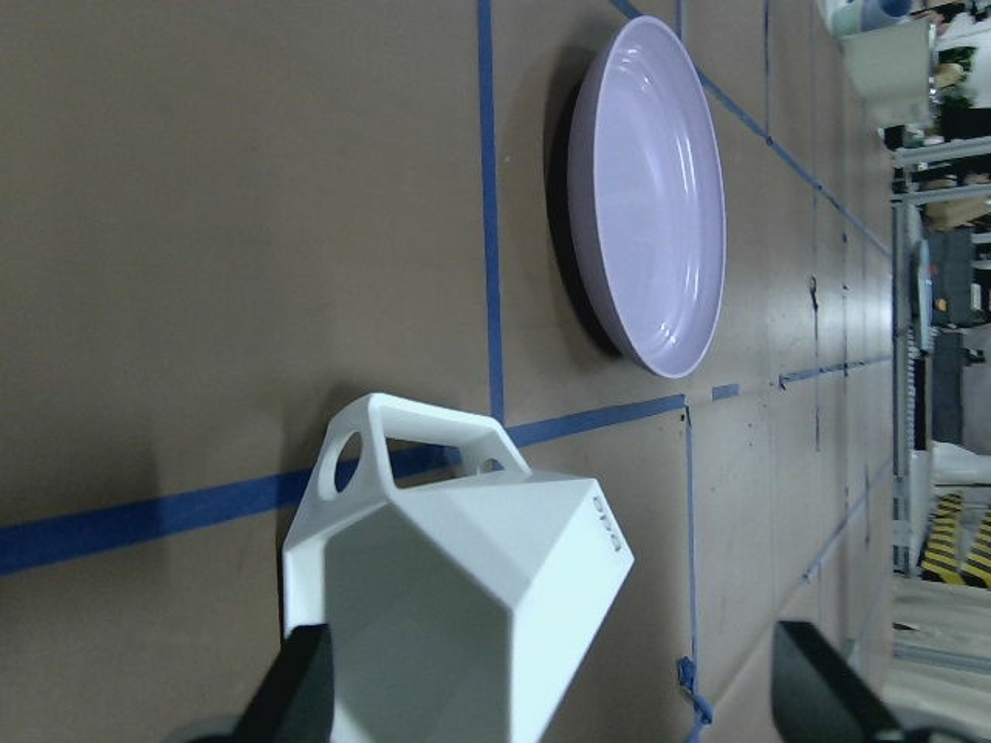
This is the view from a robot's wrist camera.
please estimate depth for the plate at (x=644, y=177) Answer: Estimated at 42.7 cm.
You're looking through the wrist camera. How would you move to aim straight at the plate at (x=644, y=177)? Answer: The offset is 7.4 cm to the right and 14.6 cm up.
